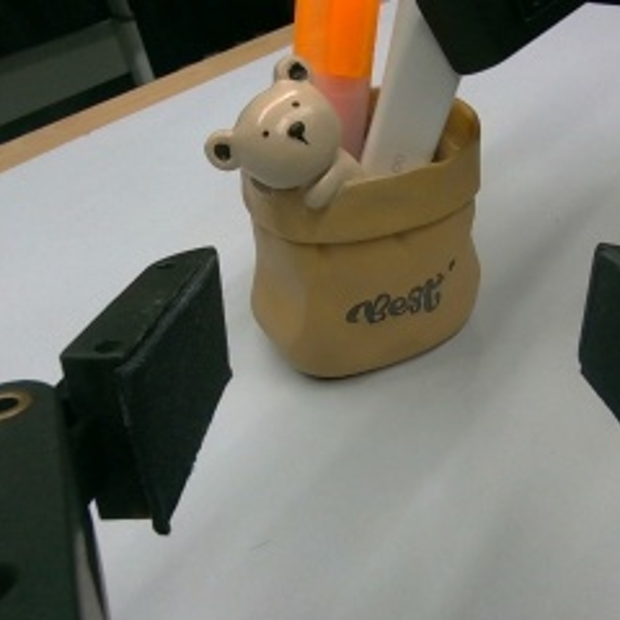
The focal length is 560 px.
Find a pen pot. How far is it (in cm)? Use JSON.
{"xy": [368, 267], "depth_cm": 17.1}
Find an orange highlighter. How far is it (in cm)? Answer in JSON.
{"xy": [337, 55], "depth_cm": 17.3}
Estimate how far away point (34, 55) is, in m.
1.53
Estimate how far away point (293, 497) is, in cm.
17.3
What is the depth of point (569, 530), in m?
0.16
